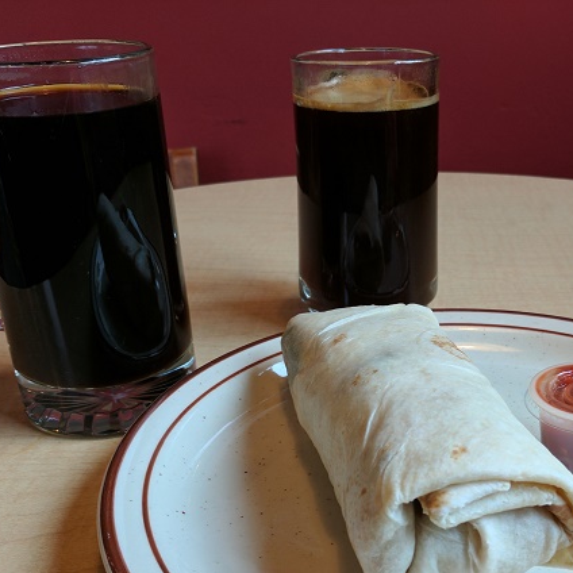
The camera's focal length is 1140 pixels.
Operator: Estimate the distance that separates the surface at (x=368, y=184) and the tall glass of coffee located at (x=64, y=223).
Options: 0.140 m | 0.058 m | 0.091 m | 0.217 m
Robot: 0.140 m
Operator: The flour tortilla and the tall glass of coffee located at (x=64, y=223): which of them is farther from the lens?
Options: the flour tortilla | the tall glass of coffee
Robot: the tall glass of coffee
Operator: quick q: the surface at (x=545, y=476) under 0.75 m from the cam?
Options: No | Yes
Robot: Yes
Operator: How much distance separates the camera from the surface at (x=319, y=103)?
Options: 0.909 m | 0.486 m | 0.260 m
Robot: 0.486 m
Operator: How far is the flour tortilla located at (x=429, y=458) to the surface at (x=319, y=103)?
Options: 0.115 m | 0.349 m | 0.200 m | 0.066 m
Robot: 0.200 m
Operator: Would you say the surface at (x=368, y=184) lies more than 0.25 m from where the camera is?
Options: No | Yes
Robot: Yes
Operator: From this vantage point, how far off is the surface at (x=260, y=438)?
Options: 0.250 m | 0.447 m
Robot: 0.447 m
